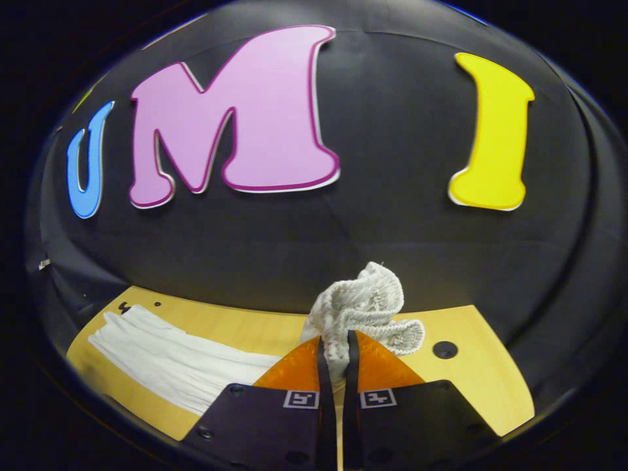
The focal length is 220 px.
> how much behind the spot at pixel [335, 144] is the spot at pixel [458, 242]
Roughly 6.5 centimeters.
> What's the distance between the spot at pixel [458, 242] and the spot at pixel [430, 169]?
Roughly 17.3 centimeters.
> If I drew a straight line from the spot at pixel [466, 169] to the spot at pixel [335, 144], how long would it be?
Roughly 20.4 centimeters.
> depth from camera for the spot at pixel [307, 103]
Roughly 22.0 centimeters.
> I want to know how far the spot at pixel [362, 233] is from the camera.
Roughly 33.2 centimeters.
